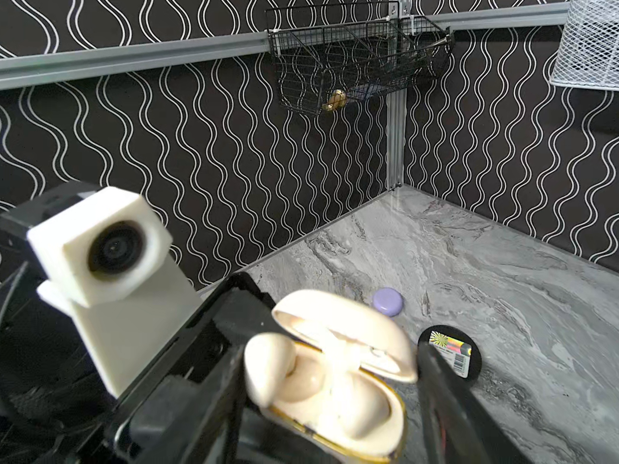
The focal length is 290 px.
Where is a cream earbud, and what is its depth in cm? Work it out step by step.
Position in the image: (270, 354)
Opposite edges: (244, 353), (284, 378)
Span in pixels = sqrt((284 - 244)^2 + (378 - 353)^2) = 47 px
Actual span: about 1.4 cm
Depth = focal length * actual span / span in pixels = 290 * 1.4 / 47 = 8.6 cm
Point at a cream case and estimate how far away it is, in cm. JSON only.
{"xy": [313, 387], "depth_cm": 9.5}
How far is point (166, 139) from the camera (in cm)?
48.7
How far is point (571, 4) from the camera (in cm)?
38.7
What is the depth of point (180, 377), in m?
0.122
